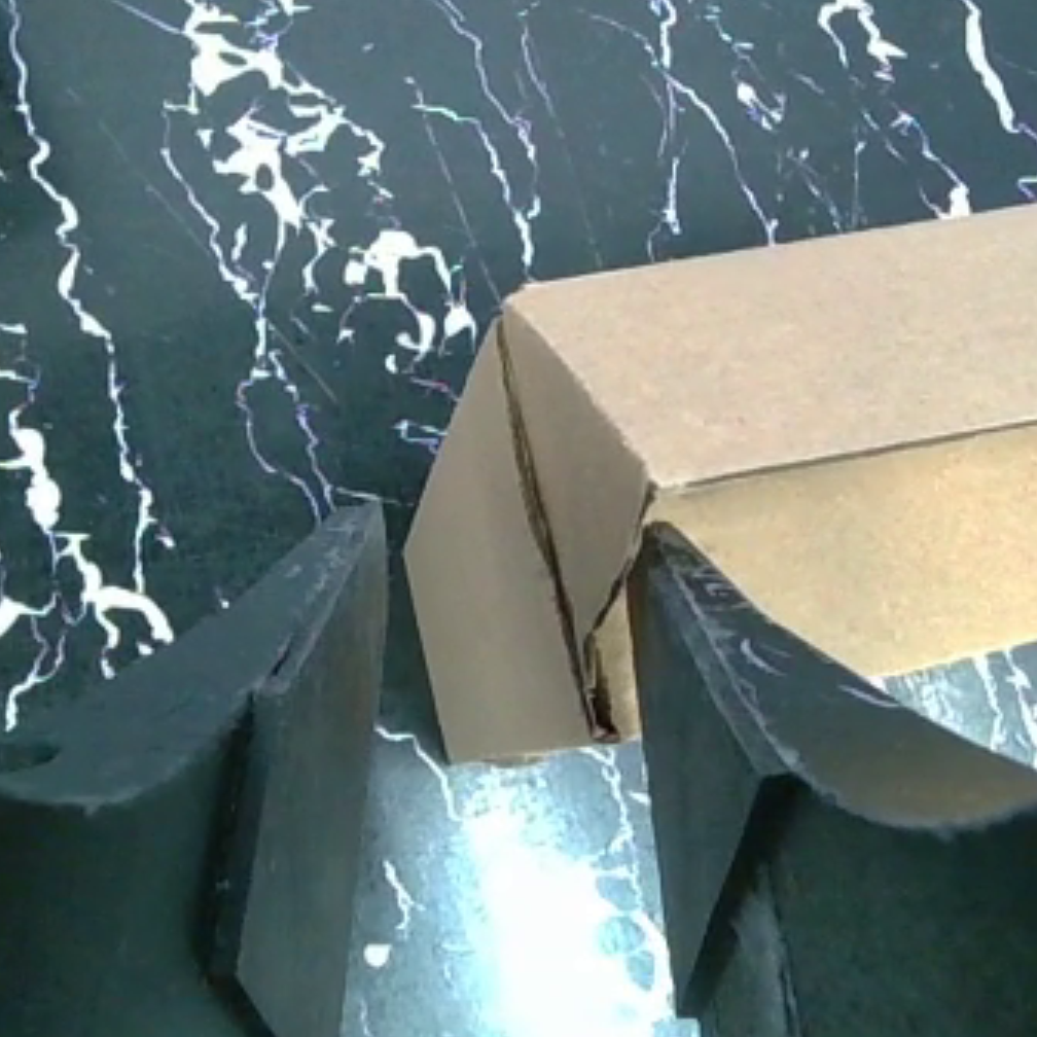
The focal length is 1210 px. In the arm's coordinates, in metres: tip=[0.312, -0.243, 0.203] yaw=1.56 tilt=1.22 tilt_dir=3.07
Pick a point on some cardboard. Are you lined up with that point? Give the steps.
Cardboard: at (945, 439)
Where the gripper would land if lowered vertically: (399, 698)
Offset right in the image ≈ 0.041 m
Offset up in the image ≈ 0.006 m
Image right, in the arm's axes = (cos(yaw), sin(yaw)) = (cos(1.56), sin(1.56)) = (0.011, 1.000)
Image up, in the arm's axes = (-sin(yaw), cos(yaw)) = (-1.000, 0.011)
Move = offset right * image right + offset up * image up = 0.041 * (0.011, 1.000) + 0.006 * (-1.000, 0.011) = (-0.006, 0.041) m
Goal = tip + move = (0.312, -0.243) + (-0.006, 0.041) = (0.306, -0.202) m
Length of the move = sqrt((-0.006)^2 + 0.041^2) = 0.041 m
Lined up (within 0.02 m)? 0.041 >= 0.02, so no
